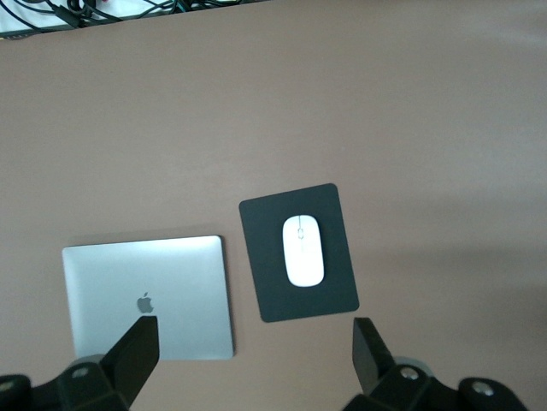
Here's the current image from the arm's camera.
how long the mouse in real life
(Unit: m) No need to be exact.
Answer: roughly 0.11 m
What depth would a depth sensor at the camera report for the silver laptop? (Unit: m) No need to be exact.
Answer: roughly 0.57 m
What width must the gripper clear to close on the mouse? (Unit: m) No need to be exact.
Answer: roughly 0.06 m
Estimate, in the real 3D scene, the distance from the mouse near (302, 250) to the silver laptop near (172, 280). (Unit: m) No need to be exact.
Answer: roughly 0.23 m
